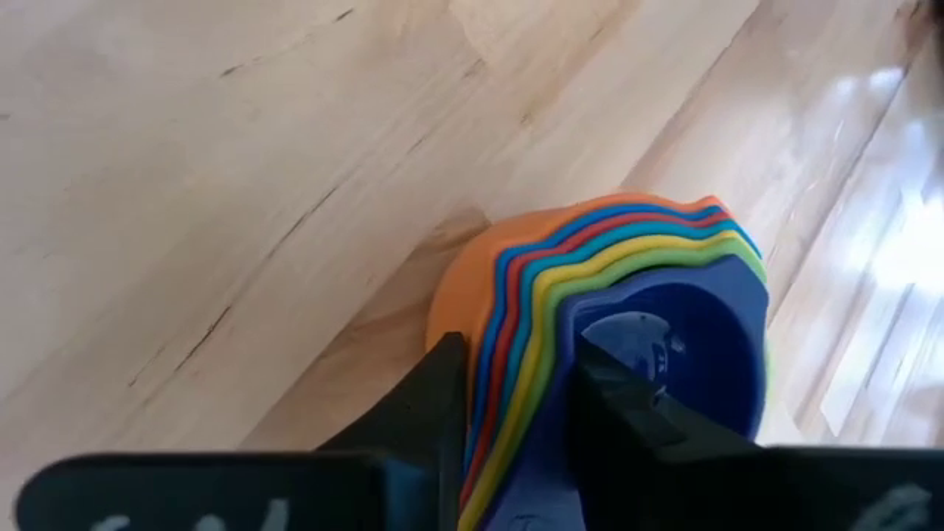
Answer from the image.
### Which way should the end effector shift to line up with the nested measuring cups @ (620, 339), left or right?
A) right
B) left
A

